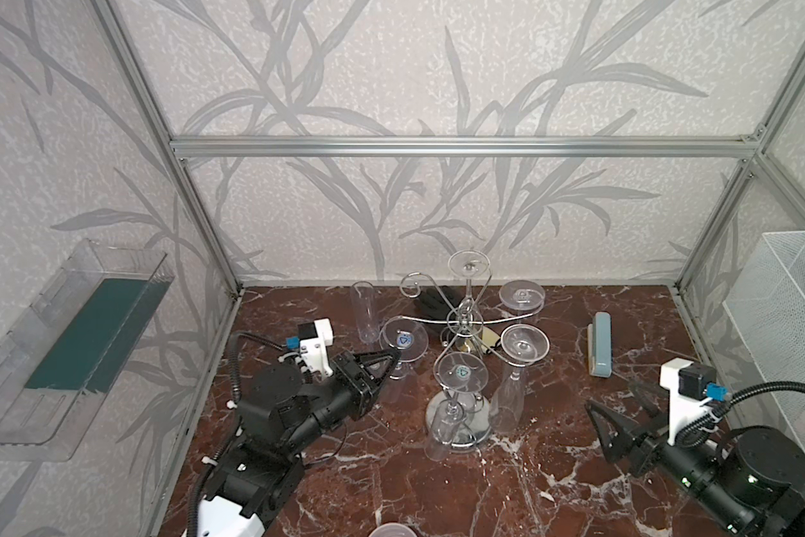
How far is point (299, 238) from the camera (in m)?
1.17
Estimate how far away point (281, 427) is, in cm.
52.7
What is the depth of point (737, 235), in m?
1.07
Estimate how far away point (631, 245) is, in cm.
120.7
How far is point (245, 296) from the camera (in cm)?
122.2
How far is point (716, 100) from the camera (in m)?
0.92
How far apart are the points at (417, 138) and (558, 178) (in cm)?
32.7
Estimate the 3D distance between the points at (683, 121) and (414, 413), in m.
0.81
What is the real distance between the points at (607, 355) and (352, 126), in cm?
72.2
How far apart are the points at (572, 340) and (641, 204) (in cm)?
35.6
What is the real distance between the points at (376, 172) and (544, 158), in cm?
36.6
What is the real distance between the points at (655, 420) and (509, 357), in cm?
20.5
